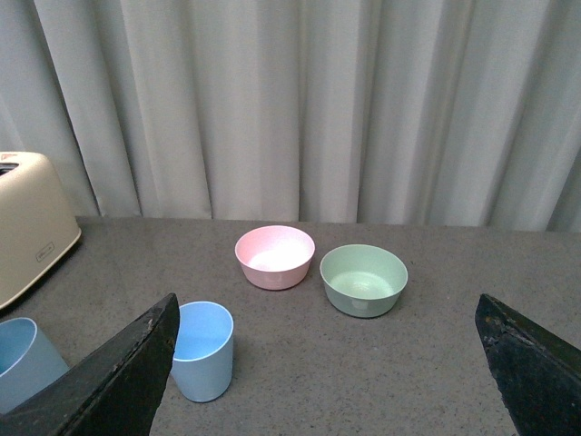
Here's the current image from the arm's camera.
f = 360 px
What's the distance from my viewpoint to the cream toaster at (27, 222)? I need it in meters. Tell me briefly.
The cream toaster at (27, 222) appears at a camera distance of 0.519 meters.
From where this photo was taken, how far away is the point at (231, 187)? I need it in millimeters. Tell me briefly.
The depth of the point at (231, 187) is 688 millimeters.
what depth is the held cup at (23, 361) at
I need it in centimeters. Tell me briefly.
From the viewpoint of this photo, the held cup at (23, 361) is 31.7 centimeters away.
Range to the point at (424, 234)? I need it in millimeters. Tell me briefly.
The distance from the camera to the point at (424, 234) is 670 millimeters.
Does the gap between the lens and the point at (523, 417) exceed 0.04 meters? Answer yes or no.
Yes
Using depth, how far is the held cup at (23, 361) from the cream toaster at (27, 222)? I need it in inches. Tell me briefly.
Straight-line distance, the held cup at (23, 361) to the cream toaster at (27, 222): 10.9 inches.
